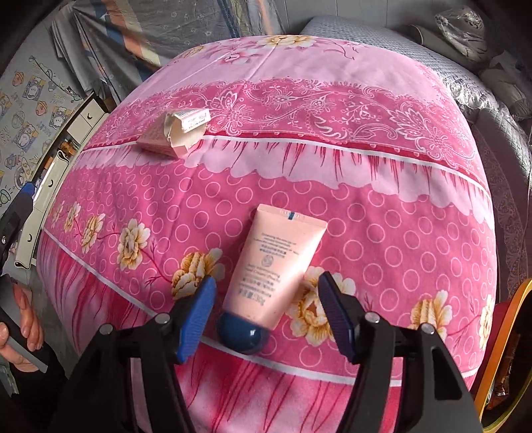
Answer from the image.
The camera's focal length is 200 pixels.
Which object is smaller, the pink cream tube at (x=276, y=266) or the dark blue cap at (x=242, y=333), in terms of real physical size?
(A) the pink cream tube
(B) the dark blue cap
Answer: (B) the dark blue cap
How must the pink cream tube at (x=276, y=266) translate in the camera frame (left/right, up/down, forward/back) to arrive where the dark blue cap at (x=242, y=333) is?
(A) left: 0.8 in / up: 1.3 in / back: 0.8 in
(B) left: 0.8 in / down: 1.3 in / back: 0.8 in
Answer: (B) left: 0.8 in / down: 1.3 in / back: 0.8 in
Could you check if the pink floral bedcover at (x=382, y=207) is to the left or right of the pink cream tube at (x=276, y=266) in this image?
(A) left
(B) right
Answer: (B) right
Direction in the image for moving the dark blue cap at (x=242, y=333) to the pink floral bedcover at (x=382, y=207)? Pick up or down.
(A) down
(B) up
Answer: (B) up
